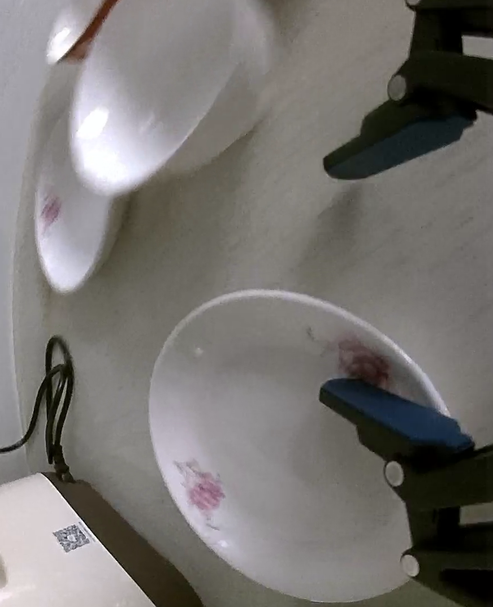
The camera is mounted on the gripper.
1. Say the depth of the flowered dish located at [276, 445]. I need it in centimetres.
~15 centimeters
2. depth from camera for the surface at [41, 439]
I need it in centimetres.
~35 centimeters
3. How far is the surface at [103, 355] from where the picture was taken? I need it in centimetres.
~25 centimeters
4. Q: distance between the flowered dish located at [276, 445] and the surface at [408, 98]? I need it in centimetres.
~15 centimeters
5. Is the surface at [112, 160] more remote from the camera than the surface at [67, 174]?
No
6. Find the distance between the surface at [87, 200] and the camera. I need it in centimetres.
~25 centimeters
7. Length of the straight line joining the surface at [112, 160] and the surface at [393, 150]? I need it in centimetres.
~12 centimeters
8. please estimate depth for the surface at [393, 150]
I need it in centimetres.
~8 centimeters
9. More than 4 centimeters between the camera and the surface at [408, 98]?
Yes
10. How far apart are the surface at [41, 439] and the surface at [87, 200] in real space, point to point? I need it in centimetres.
~30 centimeters
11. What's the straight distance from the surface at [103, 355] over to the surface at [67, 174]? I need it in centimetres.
~17 centimeters
